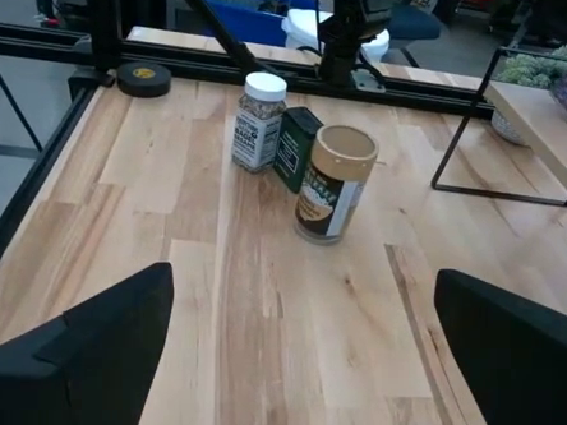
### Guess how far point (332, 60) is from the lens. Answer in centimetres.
65.8 cm

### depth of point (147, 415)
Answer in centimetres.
27.9 cm

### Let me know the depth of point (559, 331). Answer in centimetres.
7.3 cm

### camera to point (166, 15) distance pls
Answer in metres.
2.326 m

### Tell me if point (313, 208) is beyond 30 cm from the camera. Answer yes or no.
yes

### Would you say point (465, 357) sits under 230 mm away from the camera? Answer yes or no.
yes

